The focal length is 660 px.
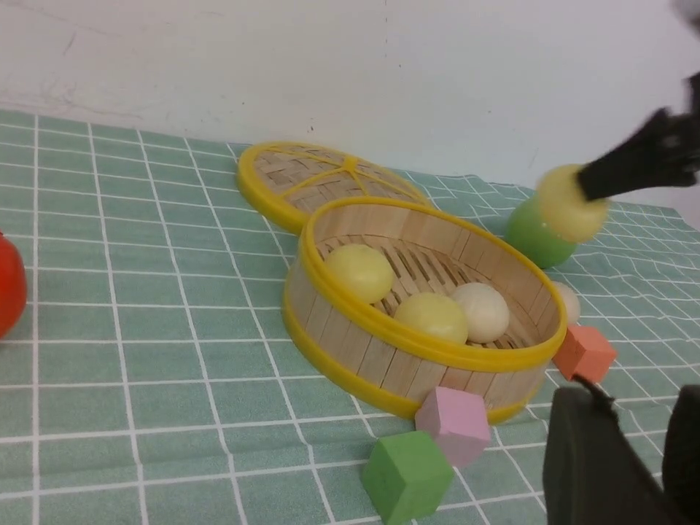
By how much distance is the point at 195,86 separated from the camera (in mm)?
723

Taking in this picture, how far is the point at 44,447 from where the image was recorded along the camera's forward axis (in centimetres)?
34.3

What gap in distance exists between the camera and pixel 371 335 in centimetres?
43.4

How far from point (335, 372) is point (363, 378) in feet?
0.07

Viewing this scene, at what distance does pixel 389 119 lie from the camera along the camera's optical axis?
83.3cm

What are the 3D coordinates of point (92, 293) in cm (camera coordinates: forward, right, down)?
(46.0, -17.6, 2.1)

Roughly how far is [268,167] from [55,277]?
29.0 cm

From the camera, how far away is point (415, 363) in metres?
0.43

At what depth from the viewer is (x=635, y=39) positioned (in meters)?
0.89

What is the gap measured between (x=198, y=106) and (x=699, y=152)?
1.671 feet

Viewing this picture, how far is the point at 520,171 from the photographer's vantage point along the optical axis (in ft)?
3.16

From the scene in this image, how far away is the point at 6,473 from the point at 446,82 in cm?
66.8

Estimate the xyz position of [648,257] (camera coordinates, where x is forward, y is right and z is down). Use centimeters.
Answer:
(90.0, 41.4, -0.8)

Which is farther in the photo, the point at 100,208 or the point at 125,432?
the point at 100,208

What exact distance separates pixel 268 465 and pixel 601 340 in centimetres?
33.0

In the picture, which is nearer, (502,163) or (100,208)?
(100,208)

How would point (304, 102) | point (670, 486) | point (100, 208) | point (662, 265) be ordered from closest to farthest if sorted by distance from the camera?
point (670, 486)
point (100, 208)
point (304, 102)
point (662, 265)

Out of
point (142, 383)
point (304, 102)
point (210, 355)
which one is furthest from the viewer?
point (304, 102)

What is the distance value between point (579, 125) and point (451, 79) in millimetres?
241

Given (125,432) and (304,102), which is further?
(304,102)

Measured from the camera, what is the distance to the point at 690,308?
784 mm

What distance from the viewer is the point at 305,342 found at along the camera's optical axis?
0.47 meters

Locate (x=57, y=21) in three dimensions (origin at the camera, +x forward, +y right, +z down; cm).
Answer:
(64.2, -27.6, -22.8)
